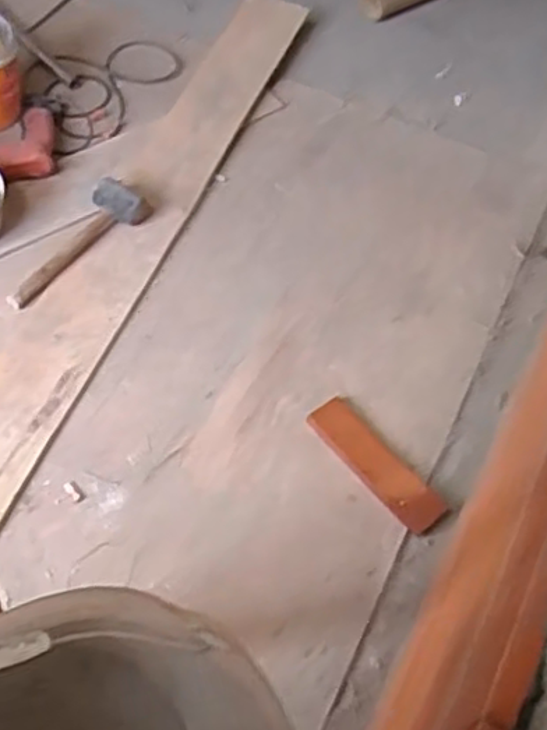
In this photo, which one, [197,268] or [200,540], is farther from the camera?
[197,268]

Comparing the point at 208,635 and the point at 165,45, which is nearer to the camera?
the point at 208,635

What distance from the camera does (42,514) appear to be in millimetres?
1165

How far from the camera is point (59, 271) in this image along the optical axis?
139.7 cm

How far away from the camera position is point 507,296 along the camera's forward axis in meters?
1.49

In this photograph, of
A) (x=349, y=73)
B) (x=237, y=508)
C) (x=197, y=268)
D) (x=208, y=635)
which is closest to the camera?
(x=208, y=635)

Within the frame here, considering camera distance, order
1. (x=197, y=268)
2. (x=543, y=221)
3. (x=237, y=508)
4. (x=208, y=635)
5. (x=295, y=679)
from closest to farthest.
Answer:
(x=208, y=635), (x=295, y=679), (x=237, y=508), (x=197, y=268), (x=543, y=221)

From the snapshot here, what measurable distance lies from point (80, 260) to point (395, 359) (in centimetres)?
55.0

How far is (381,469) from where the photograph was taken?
128.2 centimetres

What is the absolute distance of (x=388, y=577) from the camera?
3.923 feet

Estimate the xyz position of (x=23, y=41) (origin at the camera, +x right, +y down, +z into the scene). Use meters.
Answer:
(-0.539, -0.699, 1.765)

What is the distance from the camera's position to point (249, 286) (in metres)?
1.43

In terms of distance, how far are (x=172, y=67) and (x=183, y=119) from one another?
0.24 meters

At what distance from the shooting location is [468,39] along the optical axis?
6.128 feet

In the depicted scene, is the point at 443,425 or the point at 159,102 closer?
the point at 443,425

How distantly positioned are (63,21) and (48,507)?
112.7 cm

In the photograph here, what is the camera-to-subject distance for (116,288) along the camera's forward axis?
1393 millimetres

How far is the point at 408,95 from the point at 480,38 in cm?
24.9

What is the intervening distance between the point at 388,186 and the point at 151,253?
0.47 m

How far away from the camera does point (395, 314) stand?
143.9cm

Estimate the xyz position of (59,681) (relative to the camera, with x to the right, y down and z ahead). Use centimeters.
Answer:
(-14.7, 21.7, 57.3)

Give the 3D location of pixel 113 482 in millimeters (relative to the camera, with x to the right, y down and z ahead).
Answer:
(-232, 169, 1214)

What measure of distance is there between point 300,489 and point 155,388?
0.881 feet
